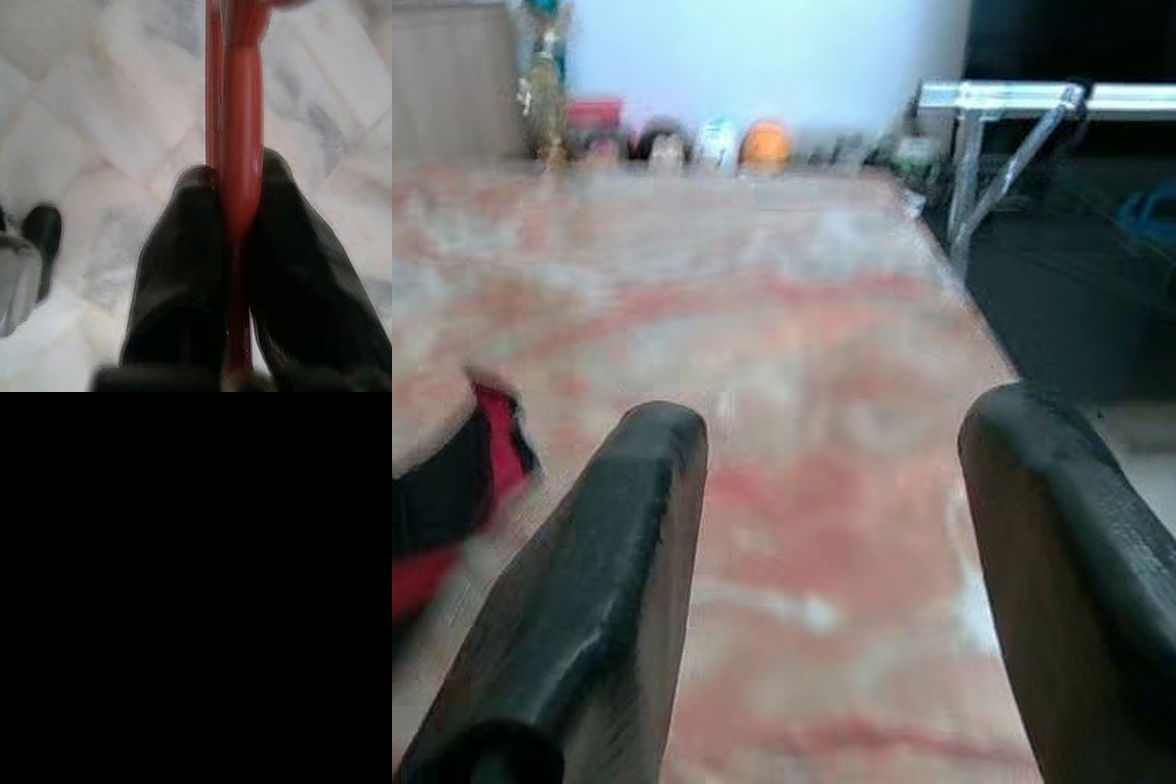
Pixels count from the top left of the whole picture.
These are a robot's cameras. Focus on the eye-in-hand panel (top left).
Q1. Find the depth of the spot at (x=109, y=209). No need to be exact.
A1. 25 inches

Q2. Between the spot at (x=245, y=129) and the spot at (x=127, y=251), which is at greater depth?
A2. The spot at (x=127, y=251)

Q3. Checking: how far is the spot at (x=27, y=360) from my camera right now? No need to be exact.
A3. 25 inches

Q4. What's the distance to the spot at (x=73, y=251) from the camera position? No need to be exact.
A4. 25 inches

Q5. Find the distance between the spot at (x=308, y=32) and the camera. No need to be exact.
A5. 26 inches

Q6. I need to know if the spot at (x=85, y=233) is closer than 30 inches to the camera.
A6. Yes

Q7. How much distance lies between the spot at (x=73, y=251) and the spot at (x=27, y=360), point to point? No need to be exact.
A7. 9 inches

